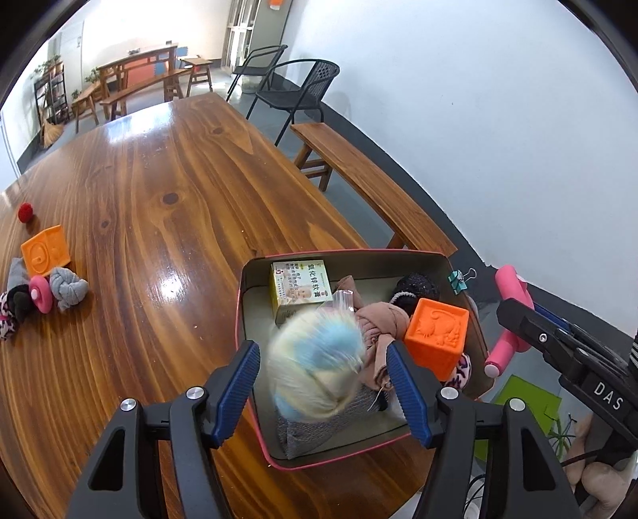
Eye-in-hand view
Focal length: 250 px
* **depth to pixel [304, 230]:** 320 millimeters
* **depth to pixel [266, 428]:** 187 millimeters
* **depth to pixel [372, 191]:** 923 millimeters
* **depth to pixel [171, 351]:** 200 millimeters
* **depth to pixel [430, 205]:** 1432 millimeters
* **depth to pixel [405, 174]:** 1507 millimeters
